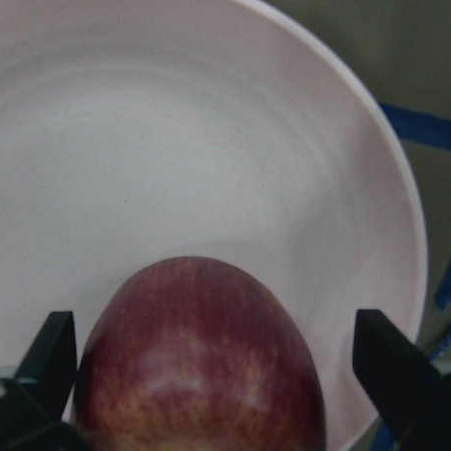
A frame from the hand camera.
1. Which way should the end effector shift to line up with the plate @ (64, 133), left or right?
Left.
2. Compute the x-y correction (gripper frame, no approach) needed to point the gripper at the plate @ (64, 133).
Move 5.1 centimeters to the left and 6.4 centimeters up.
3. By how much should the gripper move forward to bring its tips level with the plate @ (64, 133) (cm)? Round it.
1 centimeter.
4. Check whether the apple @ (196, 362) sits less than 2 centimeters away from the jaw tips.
No.
